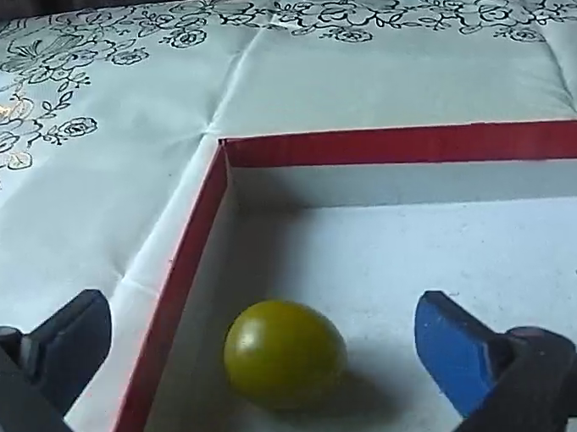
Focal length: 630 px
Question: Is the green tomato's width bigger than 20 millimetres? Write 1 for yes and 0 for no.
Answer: 1

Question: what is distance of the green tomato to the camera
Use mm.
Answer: 171 millimetres

